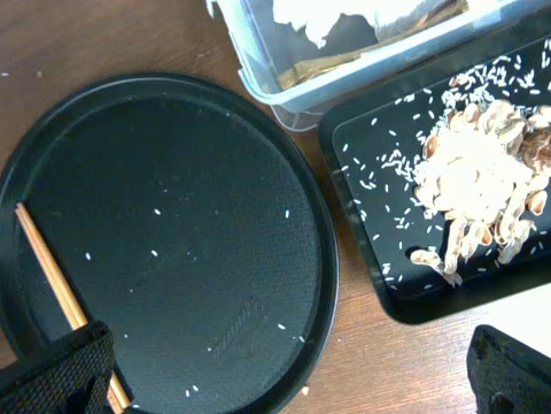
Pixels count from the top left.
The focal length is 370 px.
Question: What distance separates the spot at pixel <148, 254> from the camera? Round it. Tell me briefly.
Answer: About 15in.

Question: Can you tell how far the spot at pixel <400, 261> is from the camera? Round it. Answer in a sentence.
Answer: Its depth is about 13in.

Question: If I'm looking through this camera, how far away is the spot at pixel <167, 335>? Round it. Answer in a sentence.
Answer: I'd estimate 15in.

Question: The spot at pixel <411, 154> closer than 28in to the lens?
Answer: Yes.

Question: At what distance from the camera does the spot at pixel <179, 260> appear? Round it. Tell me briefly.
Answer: 15in, roughly.

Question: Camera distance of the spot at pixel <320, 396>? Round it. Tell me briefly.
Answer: Looks like 14in.

